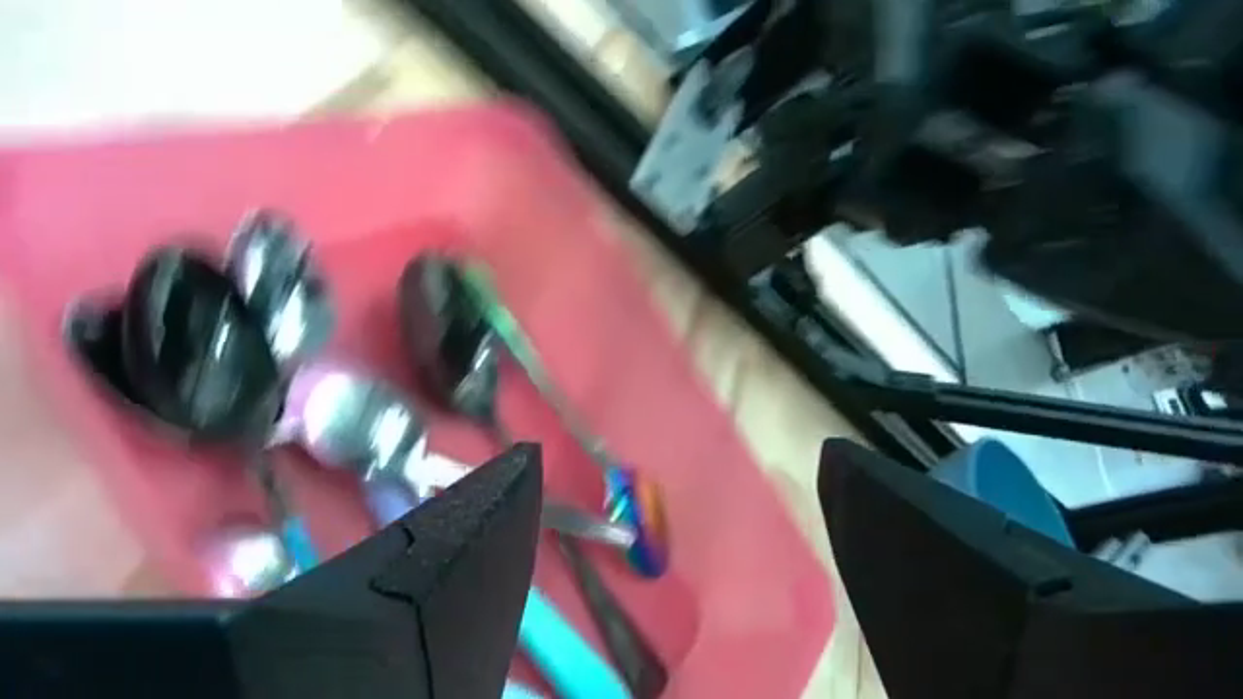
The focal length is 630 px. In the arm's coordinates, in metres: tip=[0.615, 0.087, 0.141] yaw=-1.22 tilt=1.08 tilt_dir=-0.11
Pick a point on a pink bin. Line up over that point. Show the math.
Pink bin: at (117, 175)
Going straight down, the gripper lands at: (381, 597)
Error right in the image ≈ -0.105 m
Error up in the image ≈ 0.084 m
Image right, in the arm's axes = (cos(yaw), sin(yaw)) = (cos(-1.22), sin(-1.22)) = (0.344, -0.939)
Image up, in the arm's axes = (-sin(yaw), cos(yaw)) = (0.939, 0.344)
Move = error right × image right + error up × image up = -0.105 × (0.344, -0.939) + 0.084 × (0.939, 0.344) = (0.043, 0.127) m
Goal = tip + move = (0.615, 0.087) + (0.043, 0.127) = (0.658, 0.214) m
Length of the move = √(0.043² + 0.127²) = 0.134 m
Lined up to begin with (within 0.02 m)? 0.134 ≥ 0.02, so no
